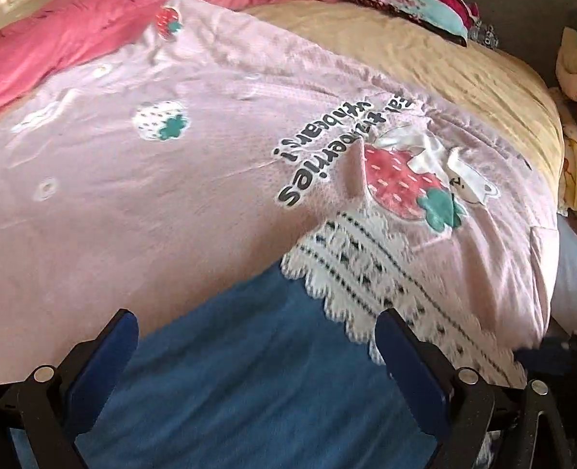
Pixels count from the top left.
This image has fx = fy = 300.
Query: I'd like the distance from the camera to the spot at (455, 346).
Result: The spot at (455, 346) sits about 156 mm away.
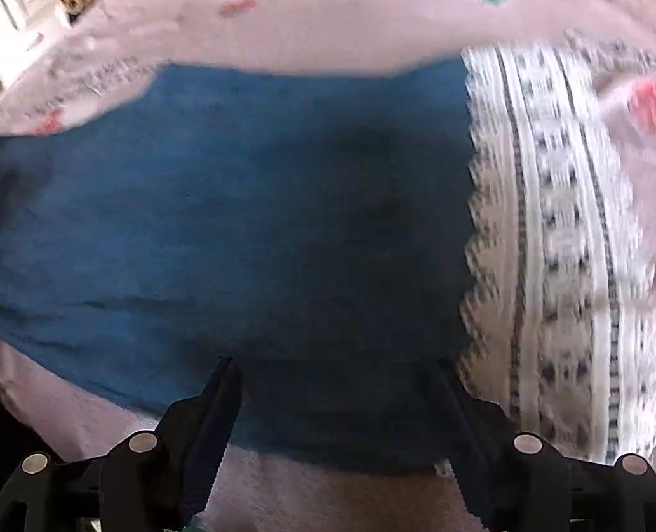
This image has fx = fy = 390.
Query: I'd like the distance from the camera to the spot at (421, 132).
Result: The spot at (421, 132) sits about 174 mm away.
